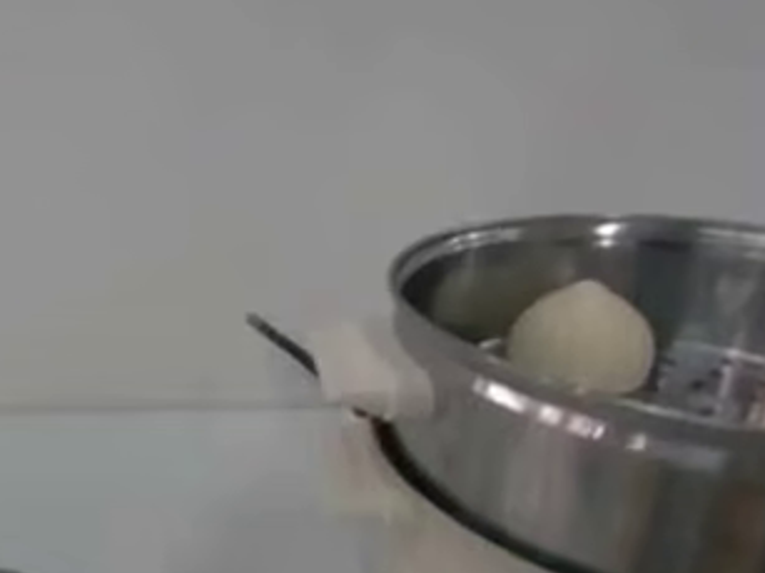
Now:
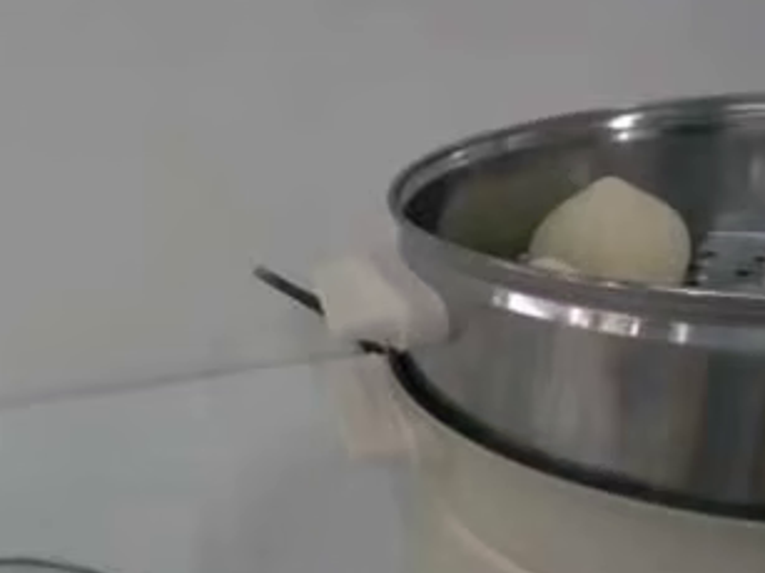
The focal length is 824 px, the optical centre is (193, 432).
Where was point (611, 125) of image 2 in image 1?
[596, 231]
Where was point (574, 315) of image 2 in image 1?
[545, 412]
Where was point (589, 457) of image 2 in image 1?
[548, 542]
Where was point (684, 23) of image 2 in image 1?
[669, 139]
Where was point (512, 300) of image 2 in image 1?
[491, 389]
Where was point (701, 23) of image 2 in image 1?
[685, 142]
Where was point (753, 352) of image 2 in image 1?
[701, 469]
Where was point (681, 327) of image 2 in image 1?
[639, 438]
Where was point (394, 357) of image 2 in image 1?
[378, 424]
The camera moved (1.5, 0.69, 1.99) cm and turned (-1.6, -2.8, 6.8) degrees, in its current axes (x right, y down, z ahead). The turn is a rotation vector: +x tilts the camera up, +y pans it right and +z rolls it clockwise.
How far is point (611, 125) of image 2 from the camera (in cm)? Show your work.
Same point in image 1: (596, 231)
Lens distortion: small
Without the rotation = (596, 231) rotated by (1.6, 2.8, -6.8) degrees = (621, 151)
Disparity in y = 151 - 125 = 26 px
Pixels from centre = 151 - 432 = -281 px
Depth = (focal length × move down - pixels from centre × move ahead) / disparity = (824 × 0.69 - (-281) × 1.99) / 26 = (568.56 - (-559.19)) / 26 = 1127.75 / 26 = 43.4 cm
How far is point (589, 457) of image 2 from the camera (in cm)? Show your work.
Same point in image 1: (548, 542)
Lens distortion: small
Without the rotation = (548, 542) rotated by (1.6, 2.8, -6.8) degrees = (605, 475)
Disparity in y = 475 - 457 = 18 px
Pixels from centre = 475 - 432 = 43 px
Depth = (focal length × move down - pixels from centre × move ahead) / disparity = (824 × 0.69 - 43 × 1.99) / 18 = (568.56 - 85.57) / 18 = 482.99 / 18 = 26.8 cm
